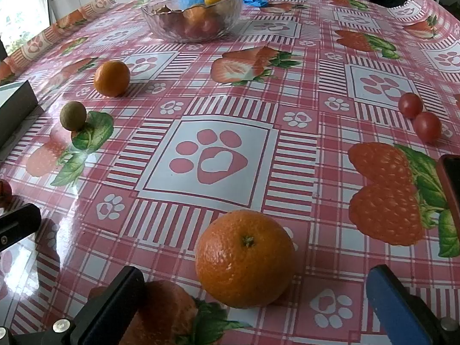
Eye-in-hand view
Please report the distance between the lens and the orange at column 244, row 252.
=> 3.5 inches
What width must the gripper clear to close on the orange at column 244, row 252?
=> 1.5 inches
how far the red fruit at column 425, row 125 from the orange at column 244, row 252
=> 6.2 inches
